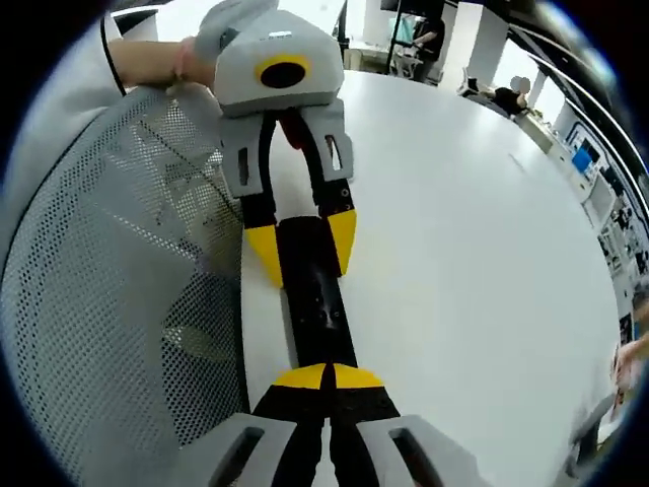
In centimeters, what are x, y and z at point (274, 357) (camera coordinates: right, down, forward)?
(-3.7, 6.9, 13.7)

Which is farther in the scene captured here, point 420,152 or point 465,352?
point 420,152

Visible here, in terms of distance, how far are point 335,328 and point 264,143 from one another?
134 mm

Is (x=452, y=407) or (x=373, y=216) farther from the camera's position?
(x=373, y=216)

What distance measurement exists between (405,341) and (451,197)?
0.607ft

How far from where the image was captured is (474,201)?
8.90 inches

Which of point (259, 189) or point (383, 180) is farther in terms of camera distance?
point (383, 180)

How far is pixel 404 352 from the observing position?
14.3 cm

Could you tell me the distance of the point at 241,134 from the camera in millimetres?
115

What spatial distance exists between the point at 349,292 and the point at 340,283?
0.010 m

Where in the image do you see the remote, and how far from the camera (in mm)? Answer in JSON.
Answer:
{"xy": [314, 294], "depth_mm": 143}

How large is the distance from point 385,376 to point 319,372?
6.8cm

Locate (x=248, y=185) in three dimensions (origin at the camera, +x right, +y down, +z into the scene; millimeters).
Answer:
(-50, -48, 125)

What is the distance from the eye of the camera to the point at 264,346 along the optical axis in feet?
0.459

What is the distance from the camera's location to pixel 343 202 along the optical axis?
139mm

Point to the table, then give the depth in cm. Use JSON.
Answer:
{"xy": [456, 254], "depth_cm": 18.6}

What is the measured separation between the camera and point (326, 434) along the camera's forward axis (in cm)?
11.3

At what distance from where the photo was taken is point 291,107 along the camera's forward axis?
114mm

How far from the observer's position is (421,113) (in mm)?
350
